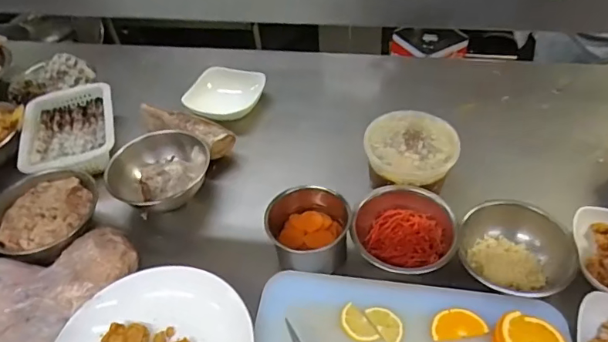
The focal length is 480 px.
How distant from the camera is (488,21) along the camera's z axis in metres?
2.081

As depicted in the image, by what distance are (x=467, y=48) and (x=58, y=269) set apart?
1929 millimetres

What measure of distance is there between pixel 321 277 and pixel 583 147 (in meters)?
0.573

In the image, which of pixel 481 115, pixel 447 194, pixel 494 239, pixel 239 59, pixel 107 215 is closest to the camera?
pixel 494 239

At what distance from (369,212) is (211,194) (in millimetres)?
289

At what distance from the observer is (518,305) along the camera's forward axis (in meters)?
0.610

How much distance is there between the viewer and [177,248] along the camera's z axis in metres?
0.793

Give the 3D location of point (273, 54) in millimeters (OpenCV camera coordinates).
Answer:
(-84, -323, 1322)

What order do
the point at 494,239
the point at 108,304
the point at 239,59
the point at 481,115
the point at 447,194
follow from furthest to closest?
1. the point at 239,59
2. the point at 481,115
3. the point at 447,194
4. the point at 494,239
5. the point at 108,304

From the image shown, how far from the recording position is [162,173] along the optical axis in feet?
2.638

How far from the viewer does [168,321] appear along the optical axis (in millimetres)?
672

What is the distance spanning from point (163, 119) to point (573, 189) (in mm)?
751

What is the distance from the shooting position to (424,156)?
2.454 ft

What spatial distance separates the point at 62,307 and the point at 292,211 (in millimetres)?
338

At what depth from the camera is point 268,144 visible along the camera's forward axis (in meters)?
0.936

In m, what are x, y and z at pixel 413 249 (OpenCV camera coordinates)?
(0.158, 0.114, 0.686)

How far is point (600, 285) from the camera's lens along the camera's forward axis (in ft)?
2.072

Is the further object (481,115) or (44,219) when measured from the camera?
(481,115)

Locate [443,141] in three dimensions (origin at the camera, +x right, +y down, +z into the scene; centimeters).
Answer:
(22.6, -4.8, 77.6)

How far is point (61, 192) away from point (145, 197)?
0.461 ft

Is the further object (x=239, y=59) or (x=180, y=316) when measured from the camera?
(x=239, y=59)

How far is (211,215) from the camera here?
2.718 ft

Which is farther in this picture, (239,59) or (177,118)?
(239,59)
